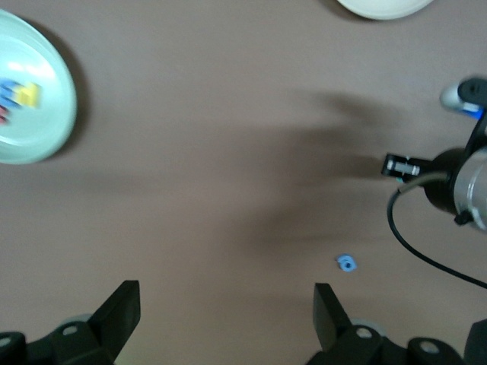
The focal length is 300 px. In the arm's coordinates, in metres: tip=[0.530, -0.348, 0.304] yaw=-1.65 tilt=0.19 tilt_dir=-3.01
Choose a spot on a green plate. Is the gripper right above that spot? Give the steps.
Green plate: at (38, 94)
Where the gripper would land: (230, 171)
Error right in the image ≈ -0.267 m
Error up in the image ≈ 0.121 m
Image right, in the arm's axes = (cos(yaw), sin(yaw)) = (cos(-1.65), sin(-1.65)) = (-0.079, -0.997)
Image up, in the arm's axes = (-sin(yaw), cos(yaw)) = (0.997, -0.079)
Move = error right × image right + error up × image up = -0.267 × (-0.079, -0.997) + 0.121 × (0.997, -0.079) = (0.142, 0.257) m
Target = tip + move = (0.530, -0.348) + (0.142, 0.257) = (0.672, -0.091) m
Distance to move = √(0.142² + 0.257²) = 0.294 m
Lined up (within 0.02 m)? 0.294 ≥ 0.02, so no
